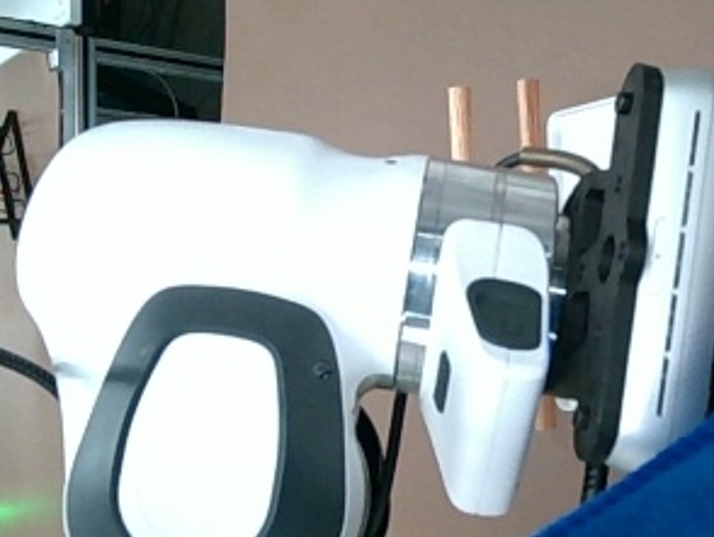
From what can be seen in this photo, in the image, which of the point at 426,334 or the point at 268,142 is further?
the point at 268,142

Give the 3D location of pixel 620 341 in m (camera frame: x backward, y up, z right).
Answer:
(-0.253, -0.020, 0.073)

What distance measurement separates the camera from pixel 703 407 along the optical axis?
0.251 meters

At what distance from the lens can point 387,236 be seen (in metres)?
0.295

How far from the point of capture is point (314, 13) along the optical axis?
1051 mm

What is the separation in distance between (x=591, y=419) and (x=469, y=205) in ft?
0.253

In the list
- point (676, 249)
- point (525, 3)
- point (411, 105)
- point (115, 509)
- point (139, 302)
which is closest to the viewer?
point (676, 249)

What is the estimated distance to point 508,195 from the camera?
295 mm

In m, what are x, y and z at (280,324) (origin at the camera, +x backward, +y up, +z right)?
(-0.288, -0.017, -0.022)

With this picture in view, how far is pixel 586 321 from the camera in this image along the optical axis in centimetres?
27.3

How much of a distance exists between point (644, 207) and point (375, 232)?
0.084 metres

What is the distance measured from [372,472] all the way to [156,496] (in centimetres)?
6.7

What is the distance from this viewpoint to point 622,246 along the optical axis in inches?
10.10

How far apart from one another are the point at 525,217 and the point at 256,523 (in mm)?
121

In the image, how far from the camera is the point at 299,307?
291mm

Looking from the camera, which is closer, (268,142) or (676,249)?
(676,249)

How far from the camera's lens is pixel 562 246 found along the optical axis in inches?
11.39

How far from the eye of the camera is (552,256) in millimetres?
285

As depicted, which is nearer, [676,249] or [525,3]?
[676,249]

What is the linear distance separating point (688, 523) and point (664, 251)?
10.4cm

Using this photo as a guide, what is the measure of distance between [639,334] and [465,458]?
0.063 metres

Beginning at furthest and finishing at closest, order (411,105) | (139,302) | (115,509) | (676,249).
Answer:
(411,105) > (139,302) > (115,509) > (676,249)

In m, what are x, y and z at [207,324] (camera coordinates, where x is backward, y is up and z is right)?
(-0.287, -0.017, -0.043)
